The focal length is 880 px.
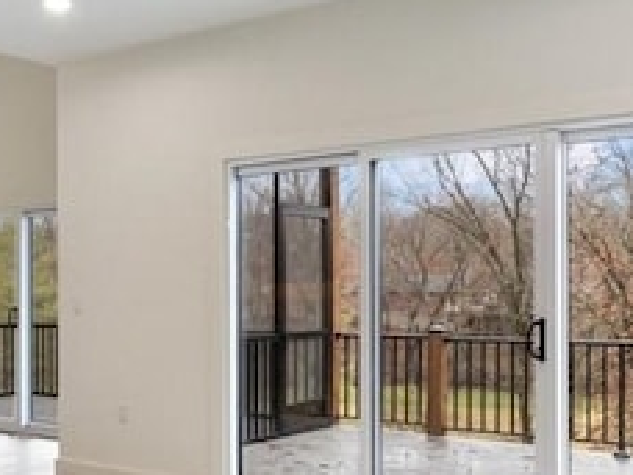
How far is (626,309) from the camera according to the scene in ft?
15.0

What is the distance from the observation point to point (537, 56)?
4508 mm

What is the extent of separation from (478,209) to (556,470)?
1.32m

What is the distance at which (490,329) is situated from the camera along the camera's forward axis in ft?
15.4

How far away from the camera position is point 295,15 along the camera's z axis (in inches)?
203

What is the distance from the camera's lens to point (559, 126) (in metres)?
4.46

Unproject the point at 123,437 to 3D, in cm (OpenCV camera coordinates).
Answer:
(-126, 130, 554)

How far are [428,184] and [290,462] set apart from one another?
199 cm

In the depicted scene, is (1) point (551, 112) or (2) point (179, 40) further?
(2) point (179, 40)

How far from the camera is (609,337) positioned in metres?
4.62

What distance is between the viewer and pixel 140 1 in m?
4.83

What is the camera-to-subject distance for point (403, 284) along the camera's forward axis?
16.0ft

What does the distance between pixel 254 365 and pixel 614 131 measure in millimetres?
2357

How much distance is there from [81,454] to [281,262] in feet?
6.14

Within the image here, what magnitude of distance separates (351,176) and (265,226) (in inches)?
27.2

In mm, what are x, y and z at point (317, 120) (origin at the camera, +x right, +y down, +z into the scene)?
(-23, -630, 5041)

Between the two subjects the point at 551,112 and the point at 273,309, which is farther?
the point at 273,309

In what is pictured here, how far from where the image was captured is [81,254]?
5815 millimetres

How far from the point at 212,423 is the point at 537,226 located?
212 cm

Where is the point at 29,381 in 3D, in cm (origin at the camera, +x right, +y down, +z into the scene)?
(-264, 132, 770)
